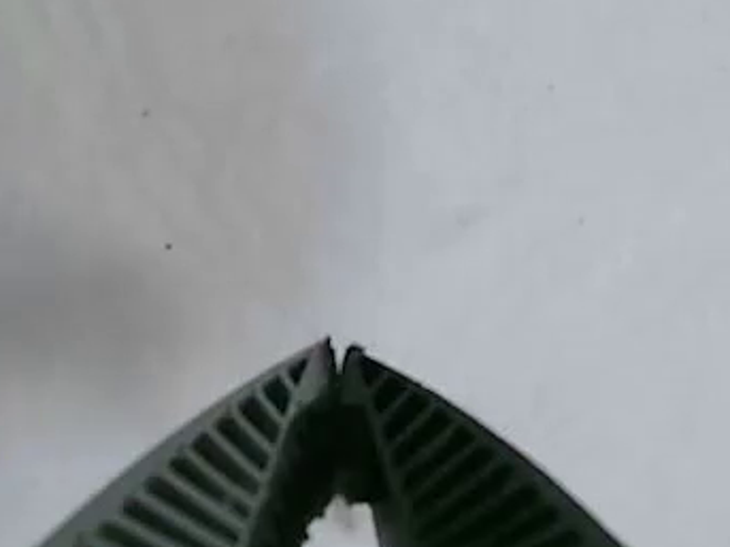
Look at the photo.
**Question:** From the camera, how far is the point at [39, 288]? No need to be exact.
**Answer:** Looking through the camera, the point at [39, 288] is about 13 cm away.

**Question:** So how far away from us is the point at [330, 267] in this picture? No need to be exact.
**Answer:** In this image, the depth of the point at [330, 267] is roughly 14 cm.

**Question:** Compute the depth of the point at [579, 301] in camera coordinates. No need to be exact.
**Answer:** The scene depth at the point at [579, 301] is 15 cm.

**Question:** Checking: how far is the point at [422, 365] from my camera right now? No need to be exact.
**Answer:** The point at [422, 365] has a depth from the camera of 15 cm.

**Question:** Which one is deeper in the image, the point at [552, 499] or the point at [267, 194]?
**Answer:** Given the point at [267, 194] and the point at [552, 499], the farther one from the lens is the point at [267, 194].

